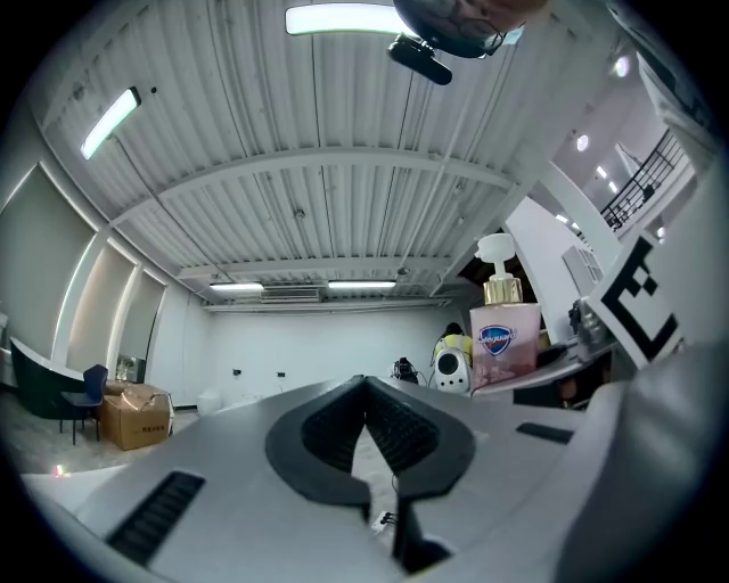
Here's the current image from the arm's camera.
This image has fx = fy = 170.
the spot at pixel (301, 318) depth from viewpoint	13.2 ft.
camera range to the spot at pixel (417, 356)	12.5 ft.
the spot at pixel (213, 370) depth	10.7 ft.
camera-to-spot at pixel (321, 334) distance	12.8 ft.
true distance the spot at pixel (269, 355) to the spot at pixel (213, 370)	5.4 ft.
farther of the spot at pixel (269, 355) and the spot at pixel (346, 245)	The spot at pixel (269, 355).
